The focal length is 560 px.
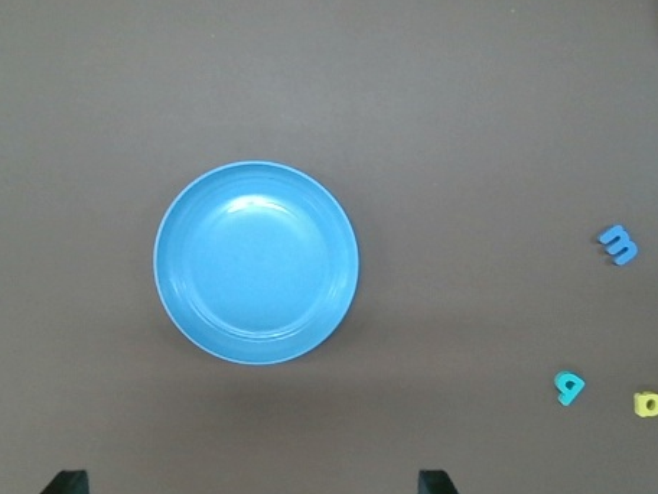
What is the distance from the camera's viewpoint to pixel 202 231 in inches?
21.62

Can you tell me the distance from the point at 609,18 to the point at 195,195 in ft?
1.41

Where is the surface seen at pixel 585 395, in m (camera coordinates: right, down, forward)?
(0.263, 0.153, 0.586)

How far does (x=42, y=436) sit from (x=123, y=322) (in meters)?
0.15

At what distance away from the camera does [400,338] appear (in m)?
0.57

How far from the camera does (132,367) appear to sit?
56.3cm

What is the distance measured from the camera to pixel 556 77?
55.8 centimetres

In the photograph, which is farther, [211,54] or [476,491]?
[476,491]

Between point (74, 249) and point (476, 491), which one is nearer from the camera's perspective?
point (74, 249)

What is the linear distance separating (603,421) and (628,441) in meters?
0.04

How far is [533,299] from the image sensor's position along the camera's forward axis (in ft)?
1.89

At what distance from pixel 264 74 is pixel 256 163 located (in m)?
0.09

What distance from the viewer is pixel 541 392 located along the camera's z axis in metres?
0.58

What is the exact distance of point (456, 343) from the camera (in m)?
0.58

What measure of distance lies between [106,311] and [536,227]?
442mm

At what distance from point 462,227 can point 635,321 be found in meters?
0.20

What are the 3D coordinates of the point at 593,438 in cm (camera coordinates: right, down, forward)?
(27.5, 19.9, 59.0)

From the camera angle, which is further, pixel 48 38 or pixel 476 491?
pixel 476 491

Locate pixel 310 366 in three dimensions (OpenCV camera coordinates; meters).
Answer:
(-0.019, 0.123, 0.571)

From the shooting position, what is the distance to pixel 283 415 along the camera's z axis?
1.884ft

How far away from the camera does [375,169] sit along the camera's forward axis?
558 mm
